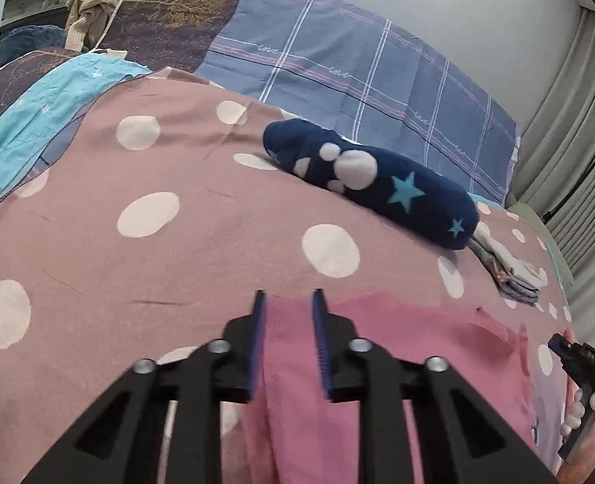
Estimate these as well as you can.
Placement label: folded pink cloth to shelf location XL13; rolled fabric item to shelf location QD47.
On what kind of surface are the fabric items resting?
A bed
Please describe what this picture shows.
A two-jawed gripper is positioned over a polka-dot cover on which a pink cloth, a rolled navy fabric item and some folded fabrics are lying.
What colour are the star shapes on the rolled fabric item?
Light blue
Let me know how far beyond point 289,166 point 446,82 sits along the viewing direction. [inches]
15.1
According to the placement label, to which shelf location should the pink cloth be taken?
The pink cloth should be taken to shelf location XL13.
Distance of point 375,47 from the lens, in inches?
27.2
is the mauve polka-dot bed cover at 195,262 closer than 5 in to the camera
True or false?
False
